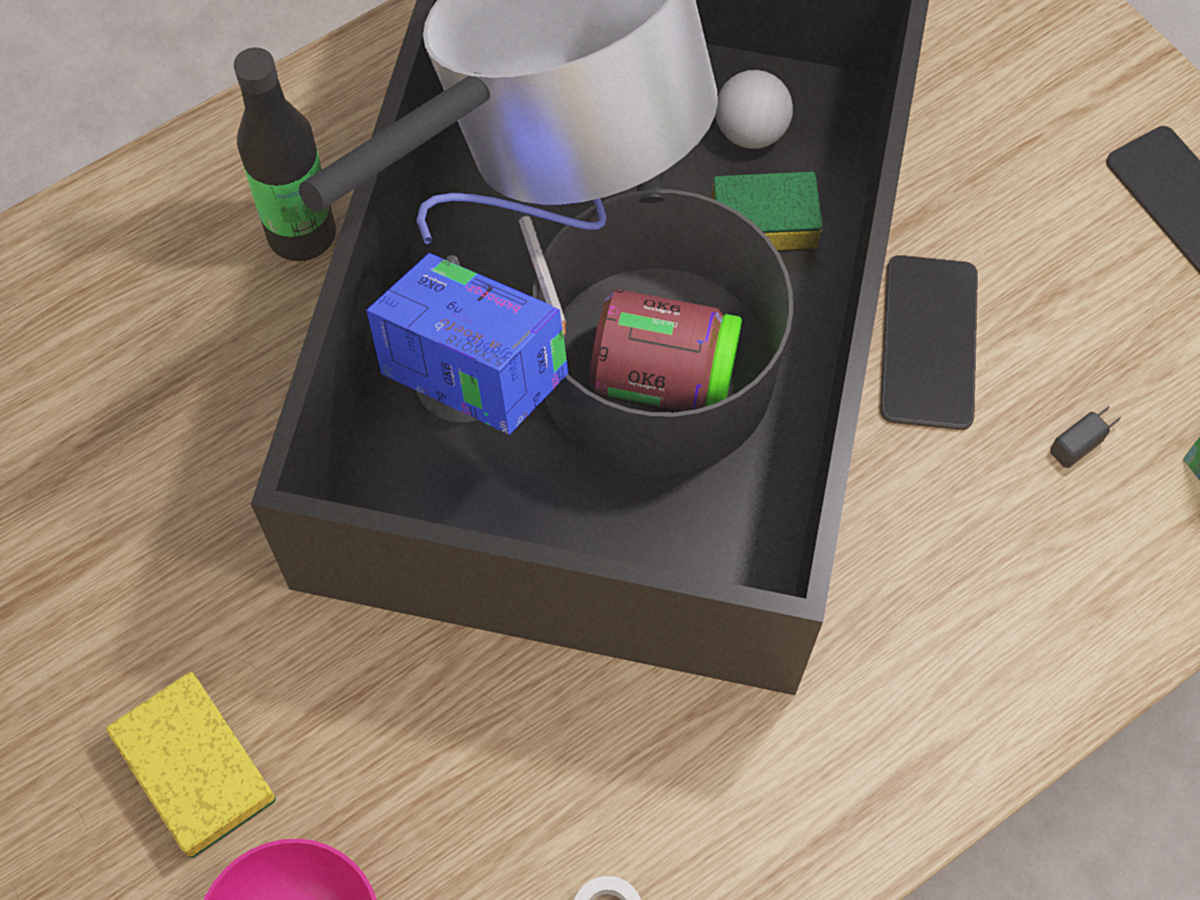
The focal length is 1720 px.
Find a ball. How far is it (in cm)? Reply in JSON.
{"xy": [754, 109], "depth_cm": 145.7}
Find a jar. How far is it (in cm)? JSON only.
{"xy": [663, 351], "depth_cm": 133.1}
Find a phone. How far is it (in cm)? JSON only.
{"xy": [929, 343], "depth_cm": 142.6}
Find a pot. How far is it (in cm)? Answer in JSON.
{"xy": [554, 111], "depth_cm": 120.9}
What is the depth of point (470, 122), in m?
1.26
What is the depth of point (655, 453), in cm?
133.8
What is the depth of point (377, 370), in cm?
141.8
